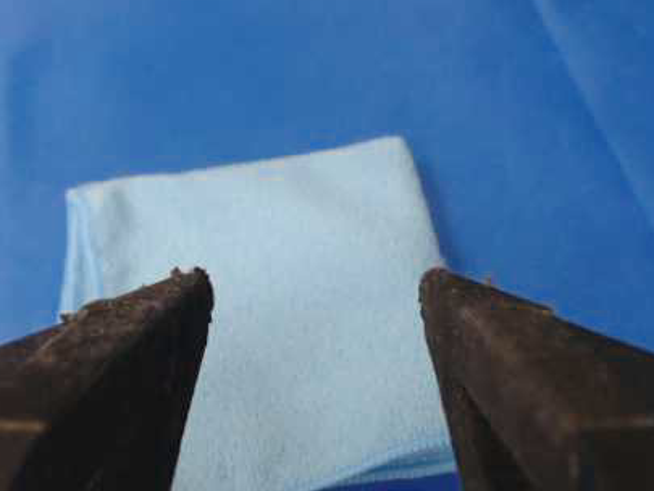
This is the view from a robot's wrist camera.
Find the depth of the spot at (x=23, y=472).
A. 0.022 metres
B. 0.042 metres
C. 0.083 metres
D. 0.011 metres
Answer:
C.
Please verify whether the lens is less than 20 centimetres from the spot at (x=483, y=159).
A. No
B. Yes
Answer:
A.
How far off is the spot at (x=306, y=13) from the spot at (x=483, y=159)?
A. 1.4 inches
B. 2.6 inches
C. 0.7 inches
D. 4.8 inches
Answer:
D.
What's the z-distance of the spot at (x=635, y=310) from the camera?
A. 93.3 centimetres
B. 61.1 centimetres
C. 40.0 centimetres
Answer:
C.
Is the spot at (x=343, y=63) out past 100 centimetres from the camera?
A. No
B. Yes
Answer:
A.
